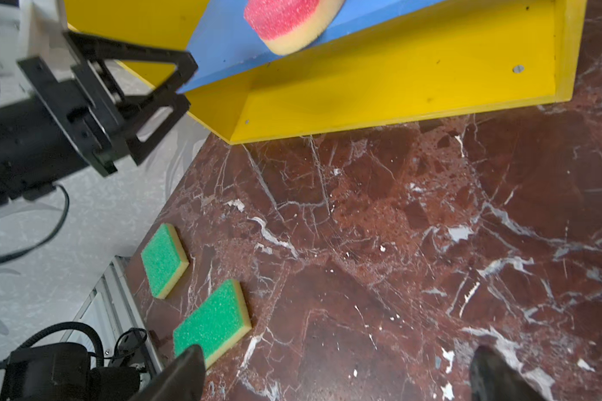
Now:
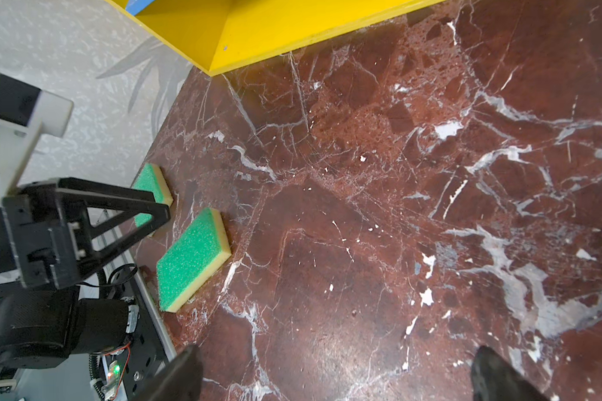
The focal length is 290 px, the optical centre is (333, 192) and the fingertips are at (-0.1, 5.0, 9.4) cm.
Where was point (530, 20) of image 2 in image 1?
[525, 147]
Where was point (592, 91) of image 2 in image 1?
[580, 218]
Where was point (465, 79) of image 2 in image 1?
[473, 189]
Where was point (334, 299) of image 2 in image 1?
[358, 385]
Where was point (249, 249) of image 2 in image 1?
[270, 325]
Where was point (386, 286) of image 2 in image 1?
[409, 377]
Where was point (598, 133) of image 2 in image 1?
[587, 256]
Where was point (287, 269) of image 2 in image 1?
[310, 349]
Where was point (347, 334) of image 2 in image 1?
out of view
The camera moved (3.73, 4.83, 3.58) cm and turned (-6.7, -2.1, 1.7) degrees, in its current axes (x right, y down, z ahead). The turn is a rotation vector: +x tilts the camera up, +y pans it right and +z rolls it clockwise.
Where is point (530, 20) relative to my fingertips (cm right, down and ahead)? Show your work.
Same point in image 1: (525, 147)
Lens distortion: small, but non-square pixels can throw off triangulation
Depth ≈ 22.5 cm
Right of the camera ≈ 15.3 cm
Down from the camera ≈ -12.6 cm
From the fingertips = (right, down, depth) − fingertips = (15.3, -12.6, 22.5) − (-0.1, 5.0, 9.4) = (15.4, -17.6, 13.1) cm
Between the fingers? no
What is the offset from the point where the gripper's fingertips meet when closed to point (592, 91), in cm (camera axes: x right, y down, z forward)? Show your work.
Same point in image 1: (580, 218)
Lens distortion: small, but non-square pixels can throw off triangulation
Depth ≈ 18.8 cm
Right of the camera ≈ 16.8 cm
Down from the camera ≈ -6.1 cm
From the fingertips = (right, down, depth) − fingertips = (16.8, -6.1, 18.8) − (-0.1, 5.0, 9.4) = (16.9, -11.1, 9.4) cm
Between the fingers? no
